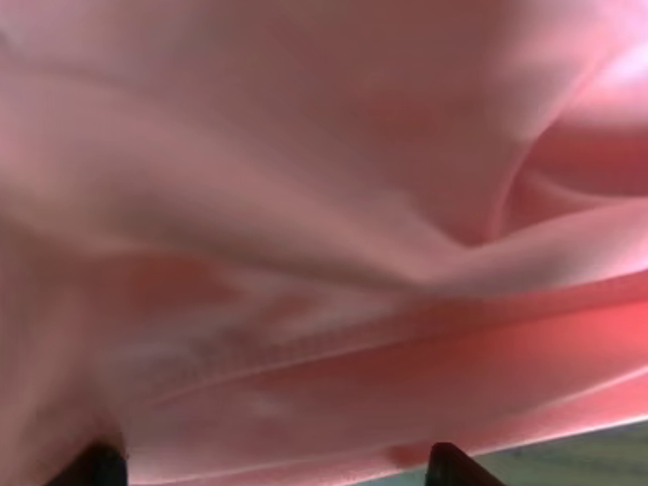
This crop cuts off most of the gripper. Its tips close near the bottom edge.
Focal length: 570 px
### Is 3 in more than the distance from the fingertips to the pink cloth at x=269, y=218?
yes

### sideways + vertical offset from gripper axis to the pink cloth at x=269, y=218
right 0.1 in, up 1.6 in

